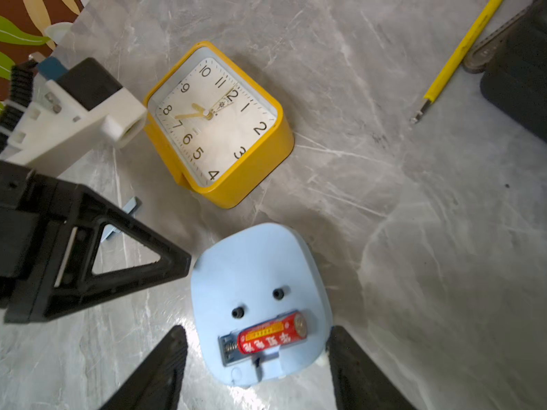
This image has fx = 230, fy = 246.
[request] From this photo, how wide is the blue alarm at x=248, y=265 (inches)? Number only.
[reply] 3.6
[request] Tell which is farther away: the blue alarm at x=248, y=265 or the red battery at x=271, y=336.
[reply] blue alarm
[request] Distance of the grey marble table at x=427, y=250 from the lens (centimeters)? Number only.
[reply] 16.2
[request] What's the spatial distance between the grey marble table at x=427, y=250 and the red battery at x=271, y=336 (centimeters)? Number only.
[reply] 12.1
